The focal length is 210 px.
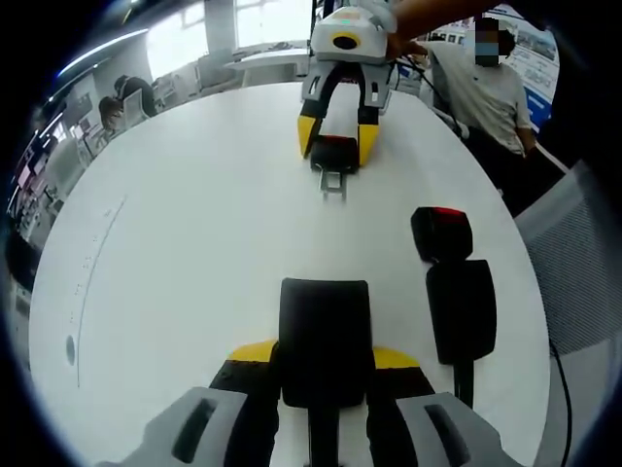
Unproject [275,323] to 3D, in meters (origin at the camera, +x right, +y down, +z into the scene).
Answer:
(-0.030, 0.048, 0.131)

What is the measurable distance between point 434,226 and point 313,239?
3.89 inches

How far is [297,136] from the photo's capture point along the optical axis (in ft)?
0.820

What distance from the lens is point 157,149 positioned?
0.261m

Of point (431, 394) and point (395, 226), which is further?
point (395, 226)

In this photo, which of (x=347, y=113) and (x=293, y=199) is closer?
(x=293, y=199)

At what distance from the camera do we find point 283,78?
163.8cm

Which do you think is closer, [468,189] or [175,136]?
[468,189]

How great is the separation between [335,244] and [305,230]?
0.028 meters

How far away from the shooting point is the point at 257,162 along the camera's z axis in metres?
0.218

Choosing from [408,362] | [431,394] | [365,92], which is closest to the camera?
[431,394]

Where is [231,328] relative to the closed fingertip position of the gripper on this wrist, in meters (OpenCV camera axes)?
(-0.065, -0.006, 0.012)

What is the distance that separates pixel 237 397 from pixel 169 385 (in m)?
0.102

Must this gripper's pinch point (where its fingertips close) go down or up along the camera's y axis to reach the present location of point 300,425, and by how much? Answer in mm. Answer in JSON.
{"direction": "down", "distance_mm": 51}

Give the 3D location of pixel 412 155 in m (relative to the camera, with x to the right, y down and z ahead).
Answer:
(0.127, -0.133, 0.241)

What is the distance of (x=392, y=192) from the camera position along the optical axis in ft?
0.652

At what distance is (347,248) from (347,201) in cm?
5.1

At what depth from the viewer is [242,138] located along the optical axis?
251 millimetres

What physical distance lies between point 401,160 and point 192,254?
258mm

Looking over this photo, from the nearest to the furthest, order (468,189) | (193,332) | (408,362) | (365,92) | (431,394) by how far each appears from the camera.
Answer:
(431,394) → (408,362) → (193,332) → (365,92) → (468,189)

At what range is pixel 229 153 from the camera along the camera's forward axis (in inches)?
9.10

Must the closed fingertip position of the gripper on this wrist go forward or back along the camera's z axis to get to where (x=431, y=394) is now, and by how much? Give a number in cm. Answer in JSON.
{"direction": "back", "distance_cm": 5.8}

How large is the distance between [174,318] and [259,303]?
7.4 centimetres

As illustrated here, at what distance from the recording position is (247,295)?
14.0 centimetres

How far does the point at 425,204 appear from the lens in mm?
193

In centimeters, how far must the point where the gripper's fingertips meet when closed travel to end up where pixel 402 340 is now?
5.6

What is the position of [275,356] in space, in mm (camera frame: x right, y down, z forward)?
(-22, 52, 92)
